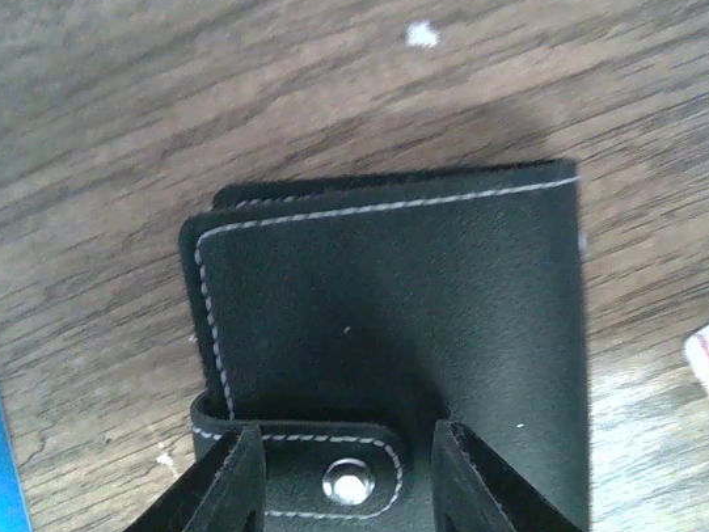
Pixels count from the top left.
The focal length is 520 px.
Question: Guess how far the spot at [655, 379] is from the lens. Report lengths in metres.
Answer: Roughly 0.119 m

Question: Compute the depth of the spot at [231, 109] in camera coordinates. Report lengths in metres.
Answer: Roughly 0.104 m

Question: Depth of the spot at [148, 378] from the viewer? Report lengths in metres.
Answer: Roughly 0.113 m

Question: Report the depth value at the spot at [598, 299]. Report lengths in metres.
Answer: Roughly 0.115 m

